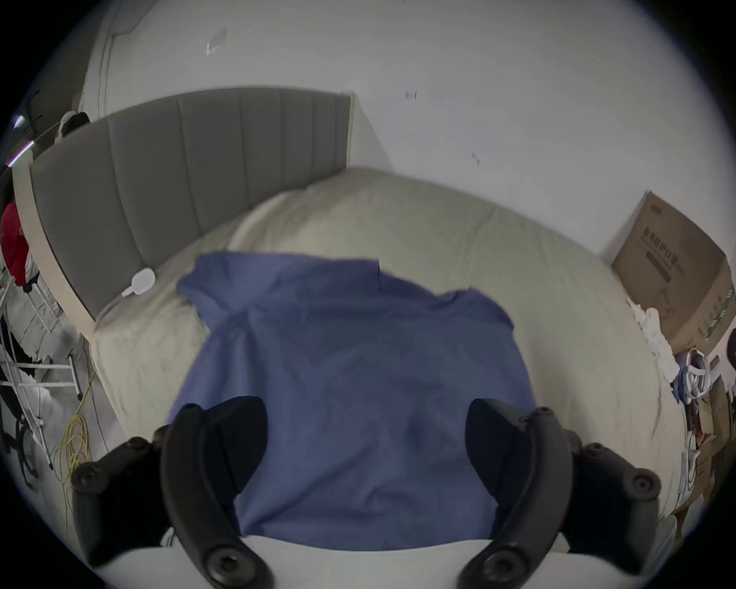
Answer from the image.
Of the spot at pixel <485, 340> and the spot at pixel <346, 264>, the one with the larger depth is the spot at pixel <346, 264>.
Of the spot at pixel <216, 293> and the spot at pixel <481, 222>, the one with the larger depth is the spot at pixel <481, 222>.
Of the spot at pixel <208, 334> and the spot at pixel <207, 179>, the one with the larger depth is the spot at pixel <207, 179>.
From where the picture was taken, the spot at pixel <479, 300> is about 33.6 centimetres away.
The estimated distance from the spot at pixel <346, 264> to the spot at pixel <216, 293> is 20.9 centimetres.
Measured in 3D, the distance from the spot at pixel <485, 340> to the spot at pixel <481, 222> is 47.9 centimetres.
